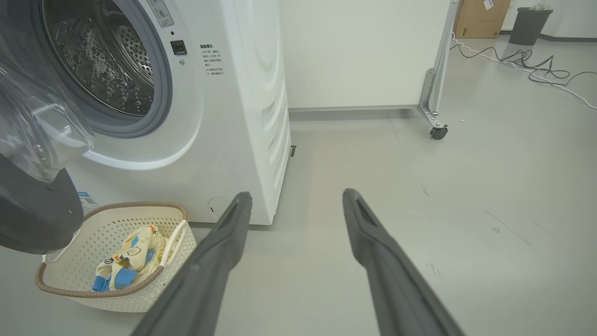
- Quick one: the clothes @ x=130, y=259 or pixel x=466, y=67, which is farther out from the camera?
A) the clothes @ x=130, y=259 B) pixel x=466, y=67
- B
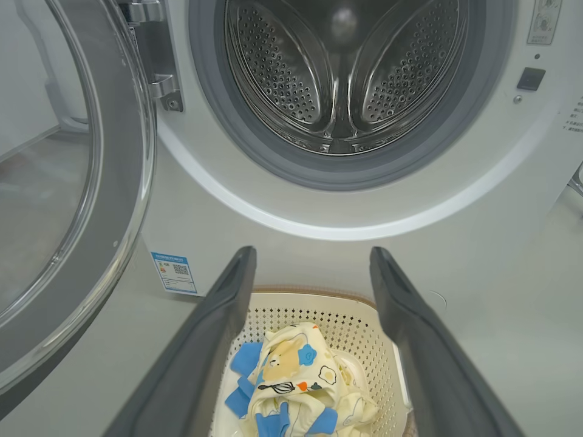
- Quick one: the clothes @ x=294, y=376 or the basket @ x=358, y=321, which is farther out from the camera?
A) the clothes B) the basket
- B
